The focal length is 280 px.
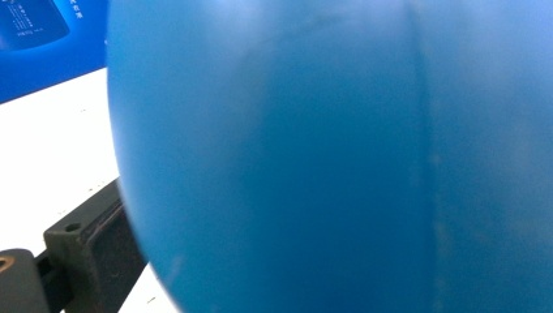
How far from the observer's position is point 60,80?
329 mm

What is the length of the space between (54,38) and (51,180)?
0.590ft

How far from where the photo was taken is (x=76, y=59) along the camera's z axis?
1.080ft

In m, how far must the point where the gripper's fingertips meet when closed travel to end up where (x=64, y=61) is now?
0.35

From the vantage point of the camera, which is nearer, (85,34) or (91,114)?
(91,114)

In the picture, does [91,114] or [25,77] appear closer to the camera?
[91,114]

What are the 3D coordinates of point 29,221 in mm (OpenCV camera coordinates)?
(-172, 45, 196)

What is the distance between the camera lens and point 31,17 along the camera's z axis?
0.936ft

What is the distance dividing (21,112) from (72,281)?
1.021 ft

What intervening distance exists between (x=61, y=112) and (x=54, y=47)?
82 millimetres

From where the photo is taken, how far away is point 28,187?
0.715 ft

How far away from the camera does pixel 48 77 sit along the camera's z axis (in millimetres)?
320

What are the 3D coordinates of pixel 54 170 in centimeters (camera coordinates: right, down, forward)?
(-18.1, 1.1, 23.0)

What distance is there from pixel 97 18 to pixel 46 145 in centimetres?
16.4

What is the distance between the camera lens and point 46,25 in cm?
29.5

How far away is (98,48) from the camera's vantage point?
340mm

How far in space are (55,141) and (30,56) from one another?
0.391 feet

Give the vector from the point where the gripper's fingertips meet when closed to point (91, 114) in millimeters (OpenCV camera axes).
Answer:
(-195, -52, 173)

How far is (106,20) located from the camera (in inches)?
12.93

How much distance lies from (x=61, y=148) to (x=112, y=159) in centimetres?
5.5

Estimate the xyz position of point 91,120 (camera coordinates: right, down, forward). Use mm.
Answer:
(-181, -36, 277)

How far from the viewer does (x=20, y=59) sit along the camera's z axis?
295 mm
